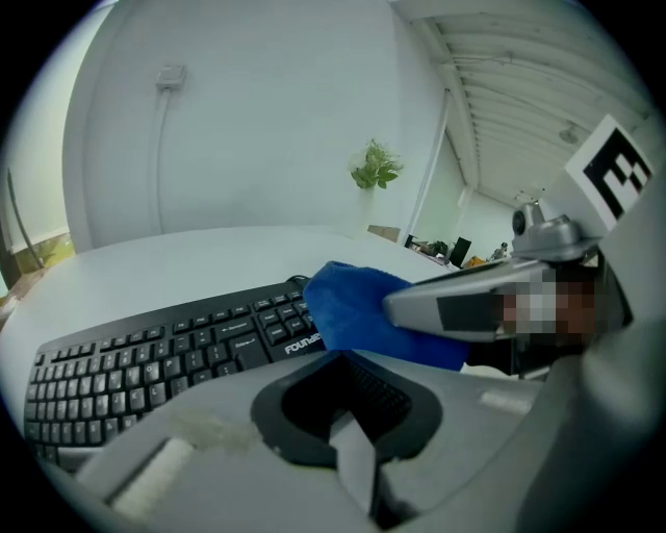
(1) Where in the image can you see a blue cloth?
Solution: column 354, row 303
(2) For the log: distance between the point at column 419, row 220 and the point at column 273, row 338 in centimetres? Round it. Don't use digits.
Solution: one hundred eighty-three centimetres
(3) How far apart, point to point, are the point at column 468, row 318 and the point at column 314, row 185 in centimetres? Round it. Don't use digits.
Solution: seventy-seven centimetres
